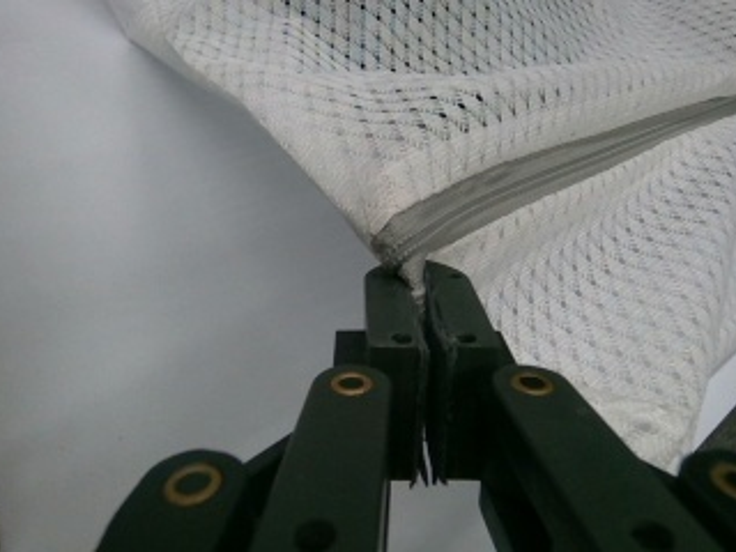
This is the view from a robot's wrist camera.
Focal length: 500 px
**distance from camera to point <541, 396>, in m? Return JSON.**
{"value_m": 0.068}

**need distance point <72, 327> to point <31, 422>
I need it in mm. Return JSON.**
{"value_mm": 29}

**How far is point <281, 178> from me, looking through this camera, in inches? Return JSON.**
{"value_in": 8.1}

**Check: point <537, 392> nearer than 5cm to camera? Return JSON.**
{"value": false}

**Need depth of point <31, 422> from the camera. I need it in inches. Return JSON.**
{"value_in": 5.1}

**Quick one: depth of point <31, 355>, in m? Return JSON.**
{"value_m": 0.140}

